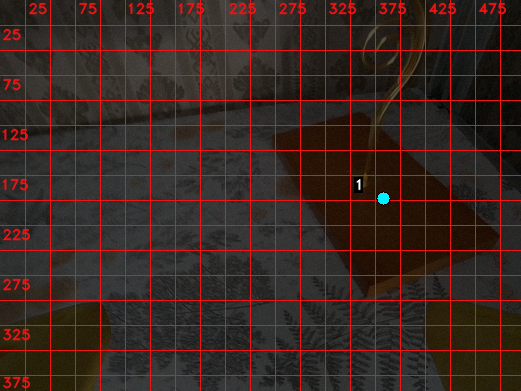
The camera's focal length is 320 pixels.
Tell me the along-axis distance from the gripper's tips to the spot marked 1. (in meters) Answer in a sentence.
For the fingertips to be even with the spot marked 1, the arm must advance 0.194 m.

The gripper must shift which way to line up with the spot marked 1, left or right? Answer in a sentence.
Relative to the end effector, the spot marked 1 falls on the right.

